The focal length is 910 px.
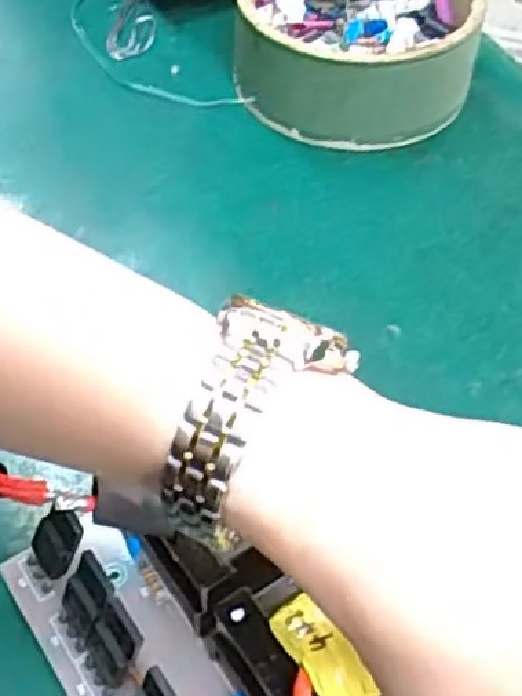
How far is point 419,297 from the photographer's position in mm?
383

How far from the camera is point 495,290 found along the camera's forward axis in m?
0.385

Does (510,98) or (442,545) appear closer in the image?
(442,545)

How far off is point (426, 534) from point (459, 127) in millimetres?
311

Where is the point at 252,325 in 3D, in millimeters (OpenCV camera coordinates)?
(-2, -5, 192)

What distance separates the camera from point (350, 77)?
1.346 feet

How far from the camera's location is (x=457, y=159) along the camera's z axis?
17.22 inches

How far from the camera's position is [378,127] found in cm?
43.3

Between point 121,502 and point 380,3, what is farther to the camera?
point 380,3

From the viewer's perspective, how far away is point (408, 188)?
427 millimetres

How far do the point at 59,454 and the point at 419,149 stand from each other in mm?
281

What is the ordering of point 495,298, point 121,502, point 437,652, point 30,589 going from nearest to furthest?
1. point 437,652
2. point 121,502
3. point 30,589
4. point 495,298

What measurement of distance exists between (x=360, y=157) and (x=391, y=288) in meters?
0.086

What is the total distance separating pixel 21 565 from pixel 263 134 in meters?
0.239

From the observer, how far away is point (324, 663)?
0.240m

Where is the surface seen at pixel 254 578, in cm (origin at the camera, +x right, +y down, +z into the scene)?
(-0.2, 6.5, 26.4)

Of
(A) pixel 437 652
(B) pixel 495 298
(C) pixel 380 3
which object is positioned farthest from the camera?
(C) pixel 380 3

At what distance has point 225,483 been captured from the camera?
180 millimetres

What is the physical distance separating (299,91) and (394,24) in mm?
80

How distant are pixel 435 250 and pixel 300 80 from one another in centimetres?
10.0

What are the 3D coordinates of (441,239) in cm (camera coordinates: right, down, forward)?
(7.9, -4.8, 40.4)

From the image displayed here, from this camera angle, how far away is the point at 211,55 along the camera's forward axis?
0.474 metres

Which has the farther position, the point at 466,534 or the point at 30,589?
the point at 30,589
